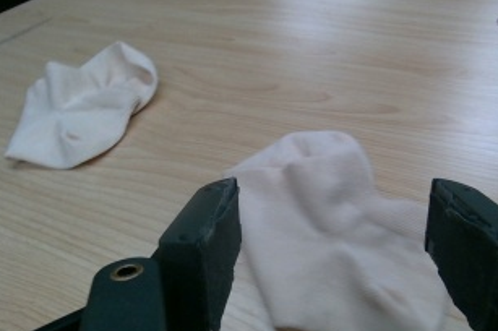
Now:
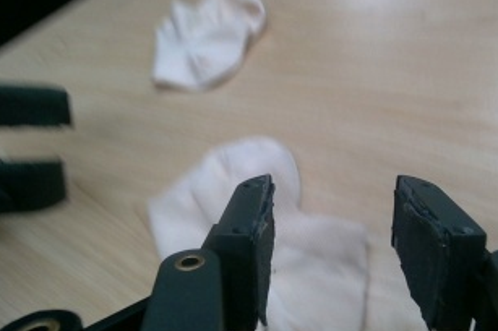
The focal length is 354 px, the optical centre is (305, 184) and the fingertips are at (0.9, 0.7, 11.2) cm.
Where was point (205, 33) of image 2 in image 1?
[84, 96]
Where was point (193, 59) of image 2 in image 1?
[63, 129]
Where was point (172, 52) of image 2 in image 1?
[39, 119]
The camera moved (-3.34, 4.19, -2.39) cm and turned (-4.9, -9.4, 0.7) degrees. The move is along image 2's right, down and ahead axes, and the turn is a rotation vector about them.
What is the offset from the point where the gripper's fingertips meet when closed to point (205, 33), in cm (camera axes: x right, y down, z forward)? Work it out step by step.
Match in image 1: (84, 96)
Lens distortion: small
With the camera's turn undone = (84, 96) rotated by (4.9, 9.4, -0.7) degrees = (153, 74)
Parallax in x = 153 − 205 = -52 px
Pixels from centre = 153 − 305 = -152 px
Depth = (focal length × move right − pixels from centre × move ahead) ÷ parallax = (354 × (-3.34) − (-152) × (-2.39)) ÷ (-52) = (-1182.36 − 363.28) ÷ (-52) = -1545.64 ÷ (-52) = 29.7 cm
Right of the camera ≈ -8.5 cm
Down from the camera ≈ -12.7 cm
Offset = (right, down, depth) − fingertips = (-8.5, -12.7, 29.7) − (0.9, 0.7, 11.2) = (-9.4, -13.4, 18.5) cm
Would the fingertips close on that exact spot? no
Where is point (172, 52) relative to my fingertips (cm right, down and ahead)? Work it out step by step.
Match in image 1: (39, 119)
Lens distortion: small
With the camera's turn undone = (39, 119) rotated by (4.9, 9.4, -0.7) degrees = (116, 98)
Parallax in x = 116 − 172 = -56 px
Pixels from centre = 116 − 305 = -189 px
Depth = (focal length × move right − pixels from centre × move ahead) ÷ parallax = (354 × (-3.34) − (-189) × (-2.39)) ÷ (-56) = (-1182.36 − 451.71) ÷ (-56) = -1634.07 ÷ (-56) = 29.2 cm
Right of the camera = (x − centre x) × depth ÷ focal length = (172 − 305) × 29.2 ÷ 354 = -11.0 cm
Down from the camera = (y − centre y) × depth ÷ focal length = (52 − 184) × 29.2 ÷ 354 = -10.9 cm
Offset = (right, down, depth) − fingertips = (-11.0, -10.9, 29.2) − (0.9, 0.7, 11.2) = (-11.9, -11.6, 18.0) cm
Would the fingertips close on that exact spot? no
